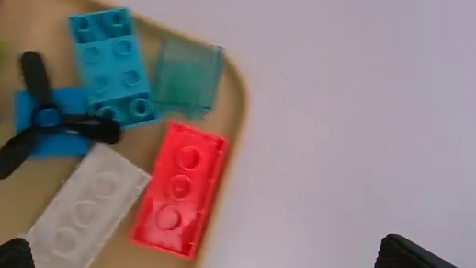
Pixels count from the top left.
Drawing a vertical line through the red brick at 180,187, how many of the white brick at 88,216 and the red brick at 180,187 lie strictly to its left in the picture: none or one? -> one
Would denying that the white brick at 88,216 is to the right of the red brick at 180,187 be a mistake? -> no
